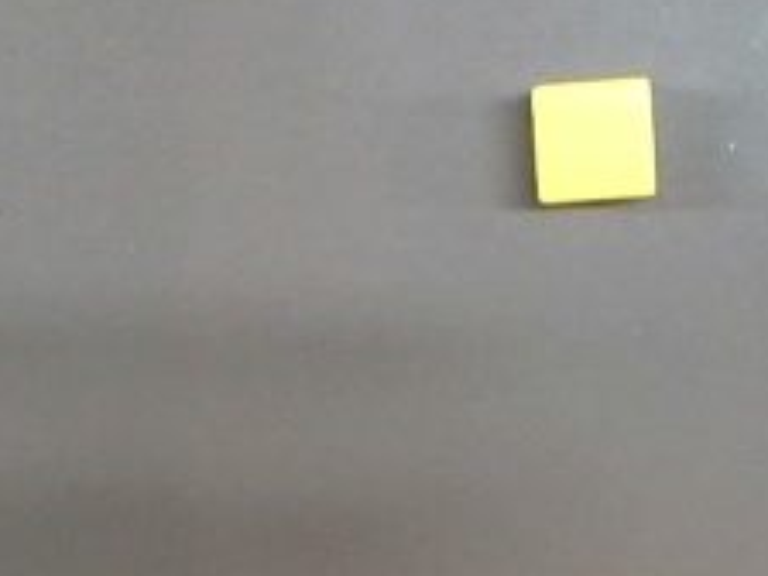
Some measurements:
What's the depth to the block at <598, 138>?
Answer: 564 mm
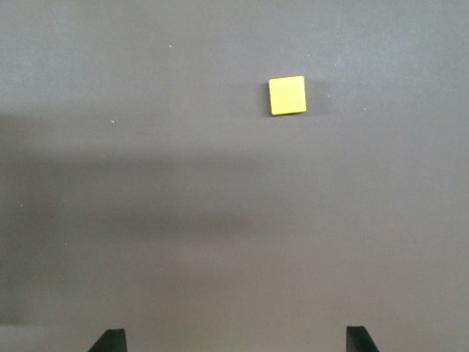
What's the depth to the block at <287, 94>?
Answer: 534 mm
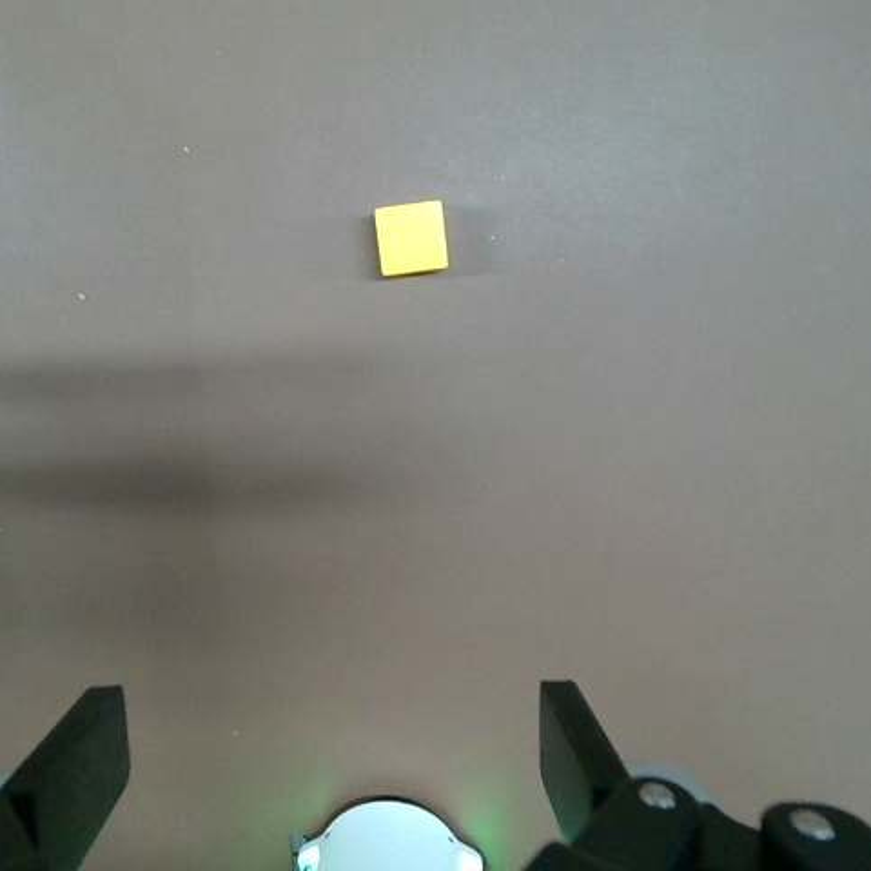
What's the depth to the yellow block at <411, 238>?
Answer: 525 mm
